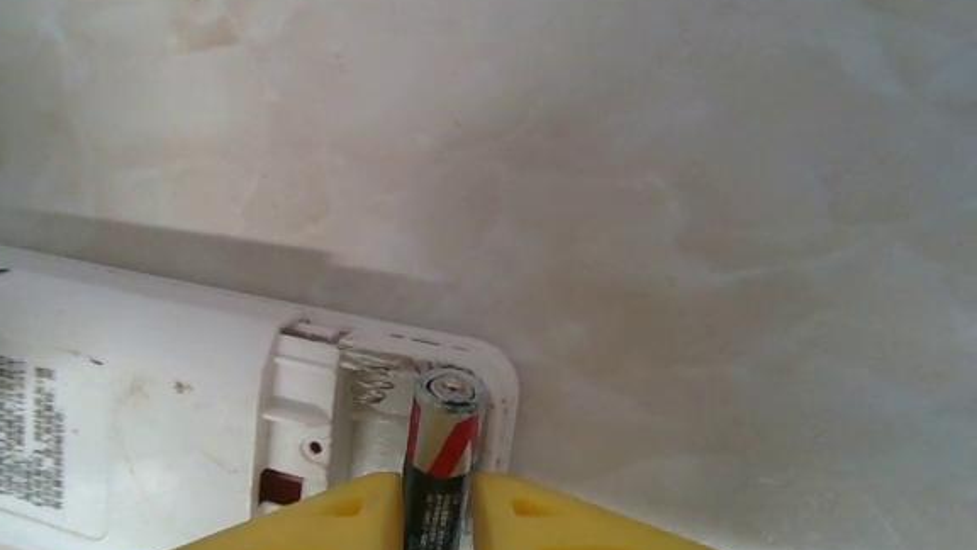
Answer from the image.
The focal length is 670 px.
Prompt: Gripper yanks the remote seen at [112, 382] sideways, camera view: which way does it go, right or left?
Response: right

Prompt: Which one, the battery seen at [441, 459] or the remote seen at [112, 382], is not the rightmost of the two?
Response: the remote

